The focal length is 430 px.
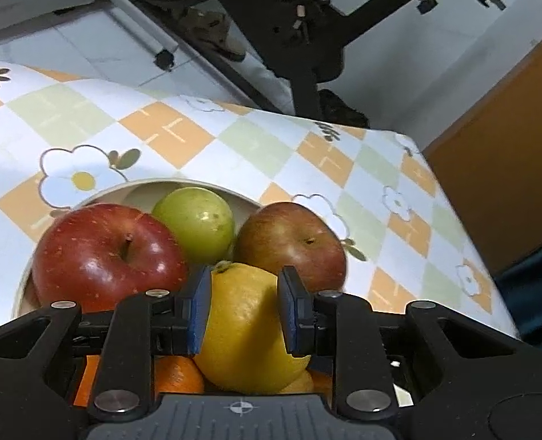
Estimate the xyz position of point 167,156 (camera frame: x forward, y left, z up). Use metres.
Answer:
(0.281, 0.070, 0.042)

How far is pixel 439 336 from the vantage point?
8.2 centimetres

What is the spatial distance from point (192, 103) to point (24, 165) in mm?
164

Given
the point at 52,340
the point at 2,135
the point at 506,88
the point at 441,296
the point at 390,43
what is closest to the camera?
the point at 52,340

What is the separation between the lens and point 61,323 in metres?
0.087

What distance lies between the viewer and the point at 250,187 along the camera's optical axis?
311 millimetres

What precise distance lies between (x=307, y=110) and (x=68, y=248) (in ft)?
3.548

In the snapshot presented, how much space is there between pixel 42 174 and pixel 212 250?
108 millimetres

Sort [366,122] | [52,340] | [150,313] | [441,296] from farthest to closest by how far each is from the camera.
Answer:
[366,122] > [441,296] > [150,313] > [52,340]

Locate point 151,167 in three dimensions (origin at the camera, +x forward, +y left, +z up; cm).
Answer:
(26.8, 7.7, 3.3)

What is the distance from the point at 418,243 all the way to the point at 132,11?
1.028 m

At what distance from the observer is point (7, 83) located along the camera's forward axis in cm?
23.4

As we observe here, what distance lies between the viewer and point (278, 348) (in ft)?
0.519

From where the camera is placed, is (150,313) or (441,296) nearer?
(150,313)

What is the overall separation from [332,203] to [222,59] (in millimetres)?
1021

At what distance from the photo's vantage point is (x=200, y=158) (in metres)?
0.300

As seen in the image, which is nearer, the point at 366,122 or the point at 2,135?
the point at 2,135

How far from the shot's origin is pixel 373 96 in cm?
133.1

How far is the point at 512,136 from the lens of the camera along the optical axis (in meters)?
0.676

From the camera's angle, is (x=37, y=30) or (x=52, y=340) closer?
(x=52, y=340)

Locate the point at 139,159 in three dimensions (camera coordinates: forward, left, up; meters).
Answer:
(0.266, 0.085, 0.038)

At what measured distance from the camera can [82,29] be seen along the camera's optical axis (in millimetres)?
992

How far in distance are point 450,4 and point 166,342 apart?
129.2 cm
